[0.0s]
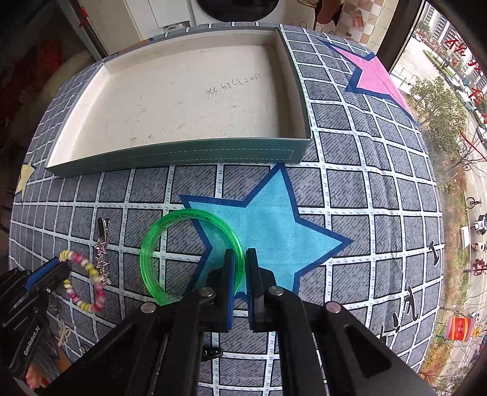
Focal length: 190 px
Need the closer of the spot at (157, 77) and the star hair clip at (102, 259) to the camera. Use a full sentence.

The spot at (157, 77) and the star hair clip at (102, 259) differ in depth, and the closer of them is the star hair clip at (102, 259).

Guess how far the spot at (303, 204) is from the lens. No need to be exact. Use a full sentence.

Looking through the camera, the spot at (303, 204) is about 5 inches away.

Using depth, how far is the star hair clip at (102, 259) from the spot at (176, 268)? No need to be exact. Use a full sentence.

The vector from the star hair clip at (102, 259) to the spot at (176, 268) has a length of 3 inches.

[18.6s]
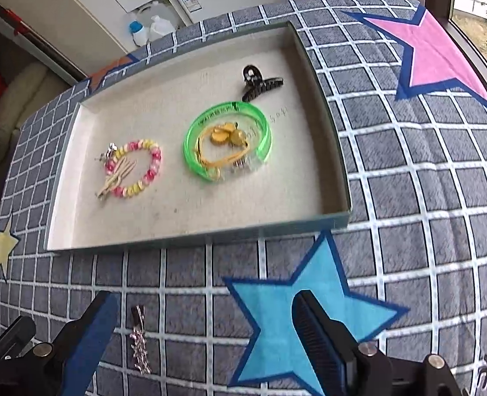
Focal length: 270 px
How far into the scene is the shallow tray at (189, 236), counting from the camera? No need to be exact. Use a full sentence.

The distance from the camera to the shallow tray at (189, 236) is 7 inches.

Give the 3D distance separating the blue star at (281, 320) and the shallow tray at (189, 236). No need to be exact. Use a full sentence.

distance from the blue star at (281, 320) to the shallow tray at (189, 236) is roughly 4 inches

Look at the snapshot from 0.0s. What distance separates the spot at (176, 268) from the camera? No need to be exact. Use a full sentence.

The distance between the camera and the spot at (176, 268) comes out to 5 inches.

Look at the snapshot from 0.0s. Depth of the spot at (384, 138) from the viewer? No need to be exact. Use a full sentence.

Relative to the camera, the spot at (384, 138) sits at a depth of 6 inches.

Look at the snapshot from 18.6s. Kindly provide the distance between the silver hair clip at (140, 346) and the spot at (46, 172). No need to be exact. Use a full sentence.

Measured in 3D, the distance from the silver hair clip at (140, 346) to the spot at (46, 172) is 12 inches.

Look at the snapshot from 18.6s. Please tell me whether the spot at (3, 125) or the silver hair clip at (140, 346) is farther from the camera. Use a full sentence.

Comparing the silver hair clip at (140, 346) and the spot at (3, 125), the more distant object is the spot at (3, 125).

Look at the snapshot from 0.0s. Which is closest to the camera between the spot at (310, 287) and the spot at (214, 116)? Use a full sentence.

Out of the spot at (310, 287) and the spot at (214, 116), closest to the camera is the spot at (310, 287).

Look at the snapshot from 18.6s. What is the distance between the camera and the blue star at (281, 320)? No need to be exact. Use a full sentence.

Seen from the camera, the blue star at (281, 320) lies at a depth of 7 inches.

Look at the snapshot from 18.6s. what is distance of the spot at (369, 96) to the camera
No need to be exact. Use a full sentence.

The spot at (369, 96) appears at a camera distance of 8 inches.

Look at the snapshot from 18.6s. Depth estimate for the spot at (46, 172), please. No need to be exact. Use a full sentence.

By my estimate, the spot at (46, 172) is 13 inches from the camera.

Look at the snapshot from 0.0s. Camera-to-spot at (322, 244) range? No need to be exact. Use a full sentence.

The range from the camera to the spot at (322, 244) is 5 inches.

